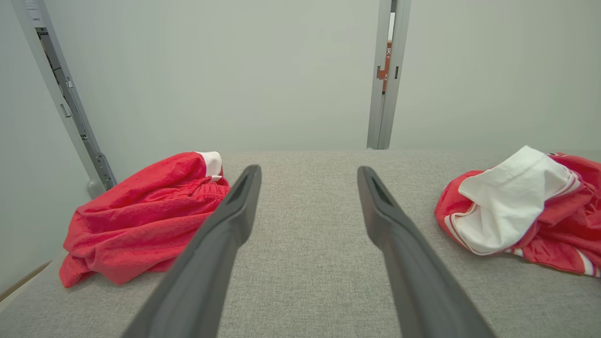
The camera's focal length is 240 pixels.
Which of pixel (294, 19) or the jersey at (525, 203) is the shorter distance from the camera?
The jersey at (525, 203), it seems.
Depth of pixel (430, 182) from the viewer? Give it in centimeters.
The depth is 36.5 cm.
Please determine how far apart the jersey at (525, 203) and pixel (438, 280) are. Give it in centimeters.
Looks like 21.1 cm.
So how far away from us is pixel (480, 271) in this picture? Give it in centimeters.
Around 23.3 cm.
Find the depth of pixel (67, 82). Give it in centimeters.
That's 72.3 cm.
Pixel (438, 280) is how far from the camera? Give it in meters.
It's roughly 0.060 m from the lens.
